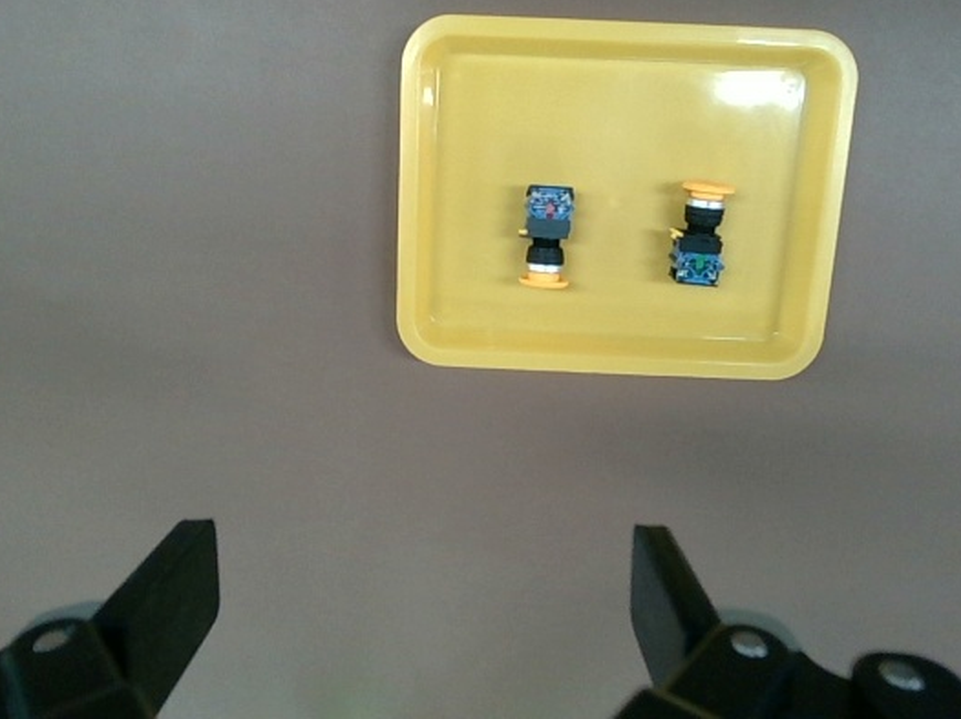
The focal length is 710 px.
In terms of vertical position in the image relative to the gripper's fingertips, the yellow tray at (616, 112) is further up.
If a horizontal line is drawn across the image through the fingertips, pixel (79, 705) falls below it.
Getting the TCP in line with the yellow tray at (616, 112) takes 12.2 cm to the right and 14.7 cm up.
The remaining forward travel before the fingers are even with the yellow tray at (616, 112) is 40.2 cm.
